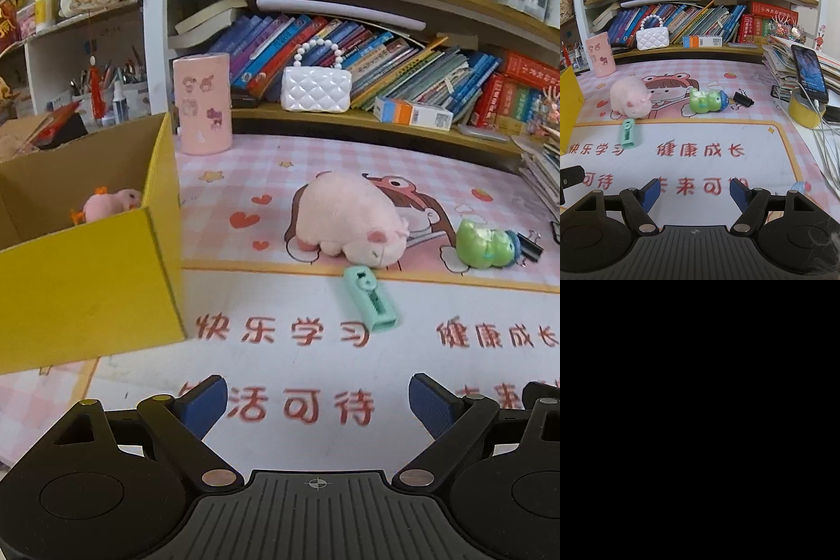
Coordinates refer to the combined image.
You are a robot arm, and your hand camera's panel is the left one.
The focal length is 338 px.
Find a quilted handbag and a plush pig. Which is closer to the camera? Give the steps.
Quilted handbag: at (317, 88), depth ≈ 51.6 cm
Plush pig: at (352, 219), depth ≈ 28.0 cm
Compare the depths: 28.0 < 51.6
Answer: plush pig
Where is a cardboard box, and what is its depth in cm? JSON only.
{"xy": [70, 275], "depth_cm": 16.2}
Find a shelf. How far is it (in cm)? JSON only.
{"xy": [363, 122], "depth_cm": 55.1}
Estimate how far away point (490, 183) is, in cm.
51.0
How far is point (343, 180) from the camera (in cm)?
29.1
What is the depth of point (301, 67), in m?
0.492
